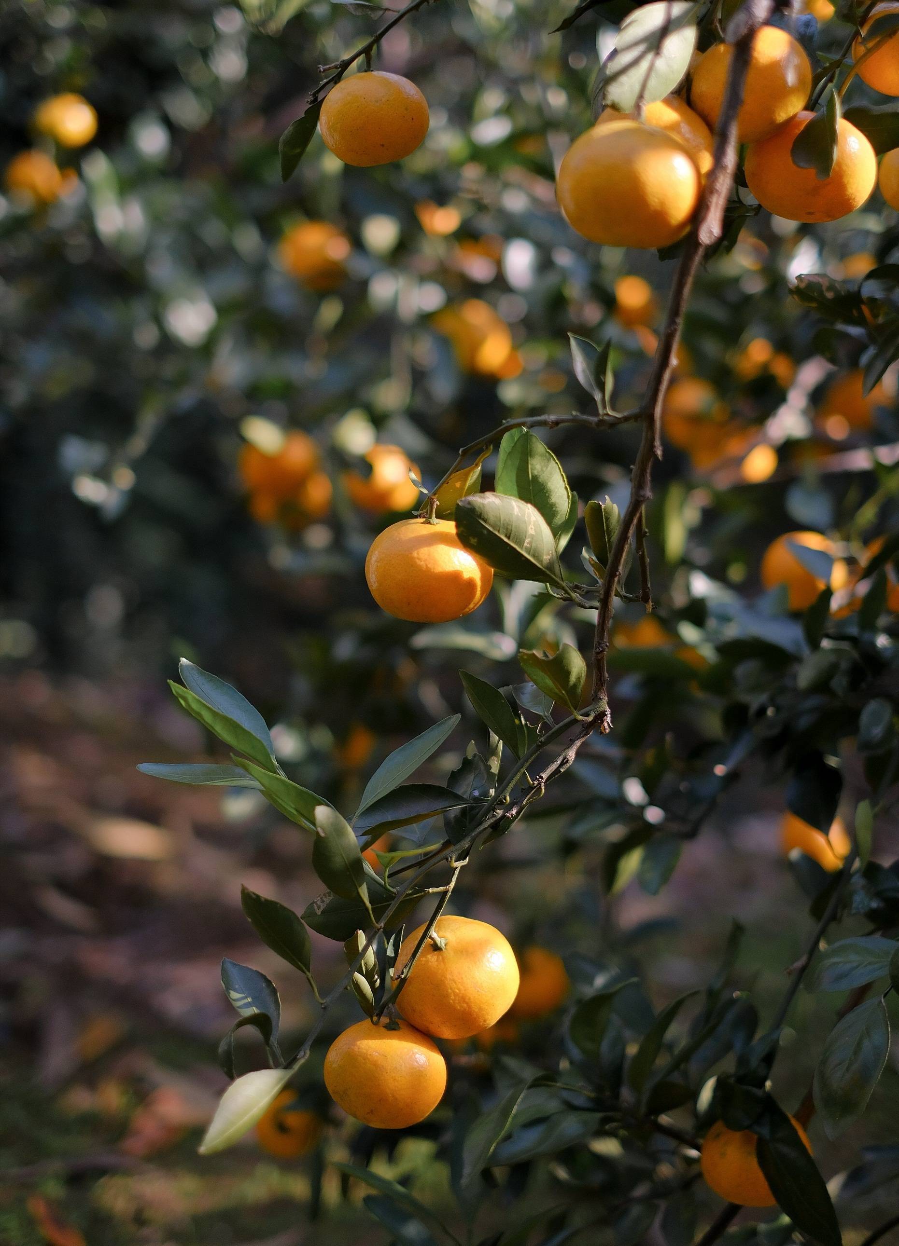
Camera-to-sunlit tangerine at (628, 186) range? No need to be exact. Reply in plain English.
The sunlit tangerine at (628, 186) sits 0.47 meters from the camera.
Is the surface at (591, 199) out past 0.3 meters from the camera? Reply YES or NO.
YES
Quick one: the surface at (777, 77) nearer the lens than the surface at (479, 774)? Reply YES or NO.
YES
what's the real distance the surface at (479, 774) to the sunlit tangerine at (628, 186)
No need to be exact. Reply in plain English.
Between the surface at (479, 774) and the sunlit tangerine at (628, 186), the distance is 0.30 meters.
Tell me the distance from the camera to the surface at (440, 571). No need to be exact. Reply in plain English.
The z-distance from the camera to the surface at (440, 571) is 0.58 meters.
